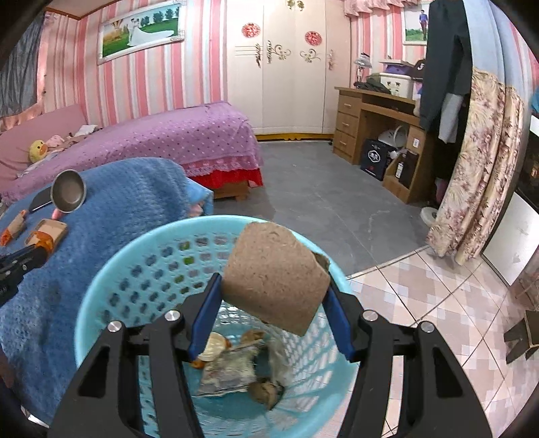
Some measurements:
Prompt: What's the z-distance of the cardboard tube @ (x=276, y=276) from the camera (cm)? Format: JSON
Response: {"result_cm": 9.7}

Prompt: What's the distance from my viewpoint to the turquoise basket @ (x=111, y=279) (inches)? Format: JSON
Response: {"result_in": 6.5}

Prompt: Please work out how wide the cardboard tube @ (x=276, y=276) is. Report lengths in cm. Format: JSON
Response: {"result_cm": 5.1}

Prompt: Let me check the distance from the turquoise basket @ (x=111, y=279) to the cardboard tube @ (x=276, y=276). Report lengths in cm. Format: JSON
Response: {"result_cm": 18.6}

